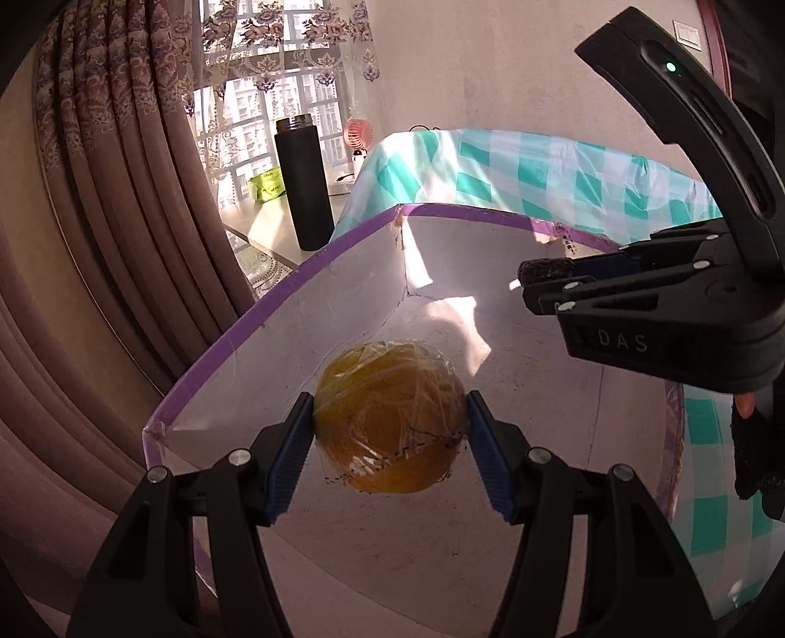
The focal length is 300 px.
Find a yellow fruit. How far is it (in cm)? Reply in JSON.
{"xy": [391, 419], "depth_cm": 9.2}
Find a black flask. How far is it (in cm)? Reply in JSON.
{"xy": [298, 147], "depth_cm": 37.5}
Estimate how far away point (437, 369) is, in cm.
10.6
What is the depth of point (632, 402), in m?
0.212
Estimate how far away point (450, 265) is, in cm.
31.6
